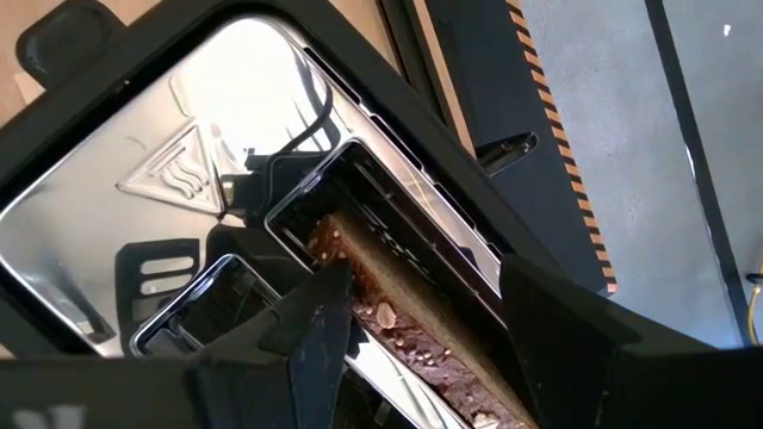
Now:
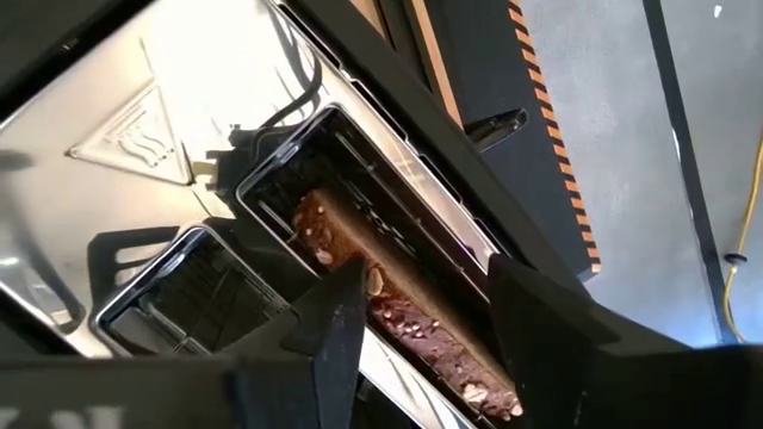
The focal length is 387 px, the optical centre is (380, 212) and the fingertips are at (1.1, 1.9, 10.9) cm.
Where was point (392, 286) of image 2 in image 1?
[405, 316]
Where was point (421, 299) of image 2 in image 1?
[433, 325]
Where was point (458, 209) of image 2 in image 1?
[468, 230]
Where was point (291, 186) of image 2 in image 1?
[312, 213]
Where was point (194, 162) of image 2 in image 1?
[226, 192]
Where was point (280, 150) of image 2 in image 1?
[305, 181]
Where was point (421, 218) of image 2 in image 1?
[436, 242]
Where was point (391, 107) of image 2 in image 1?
[407, 138]
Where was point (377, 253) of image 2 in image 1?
[390, 278]
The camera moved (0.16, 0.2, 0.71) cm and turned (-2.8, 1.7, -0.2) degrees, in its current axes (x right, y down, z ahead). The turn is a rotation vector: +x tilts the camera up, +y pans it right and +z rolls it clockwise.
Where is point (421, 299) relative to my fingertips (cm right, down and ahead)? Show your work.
In image 1: (433, 325)
Lens distortion: small
With the camera's turn undone = (433, 325) rotated by (2.8, -1.7, 0.2) degrees = (420, 305)
Parallax in y = 305 - 299 = 6 px, too small to triangulate
Depth ≈ 10.4 cm
Right of the camera = (x - centre x) * depth / focal length = (421 - 380) * 10.4 / 387 = 1.1 cm
Down from the camera = (y - centre y) * depth / focal length = (299 - 212) * 10.4 / 387 = 2.3 cm
From the fingertips = (right, down, depth) - fingertips = (1.1, 2.3, 10.4) - (1.1, 1.9, 10.9) = (0.0, 0.4, -0.5) cm
Between the fingers? yes
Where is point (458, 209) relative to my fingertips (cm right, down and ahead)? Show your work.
In image 1: (468, 230)
Lens distortion: small
With the camera's turn undone = (468, 230) rotated by (2.8, -1.7, 0.2) degrees = (456, 211)
Parallax in x = 456 - 458 = -2 px, too small to triangulate
Depth ≈ 10.6 cm
Right of the camera = (x - centre x) * depth / focal length = (458 - 380) * 10.6 / 387 = 2.1 cm
Down from the camera = (y - centre y) * depth / focal length = (209 - 212) * 10.6 / 387 = -0.1 cm
From the fingertips = (right, down, depth) - fingertips = (2.1, -0.1, 10.6) - (1.1, 1.9, 10.9) = (1.0, -2.0, -0.3) cm
Between the fingers? no
